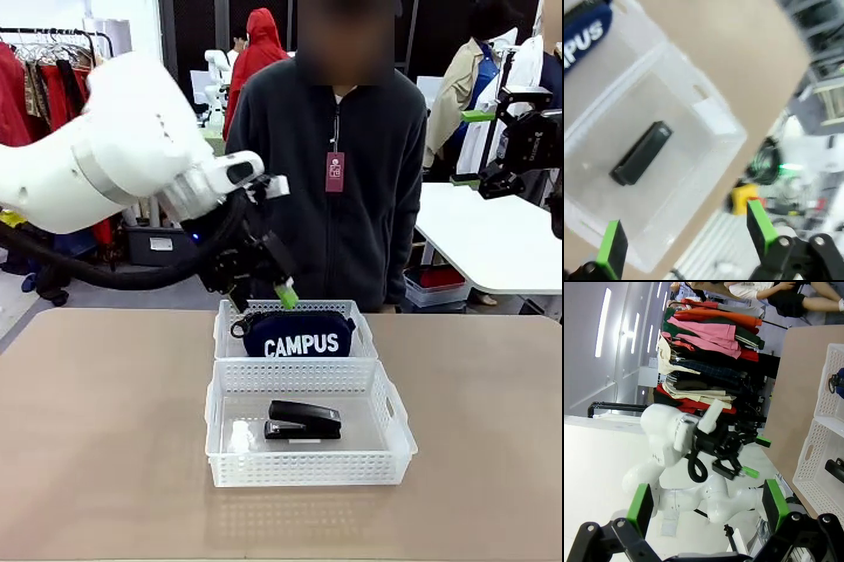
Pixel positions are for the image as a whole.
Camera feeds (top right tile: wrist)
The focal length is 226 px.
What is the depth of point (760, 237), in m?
0.108
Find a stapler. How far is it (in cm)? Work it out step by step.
Position in the image: (641, 154)
Opposite edges: (617, 183), (667, 126)
Span in the image = sqrt((667 - 617)**2 + (183 - 126)**2) = 76 px
Physical span ~ 12.7 cm
Depth = focal length * physical span / span in the image = 226 * 12.7 / 76 = 37.8 cm
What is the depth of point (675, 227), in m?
0.369
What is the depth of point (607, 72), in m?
0.370
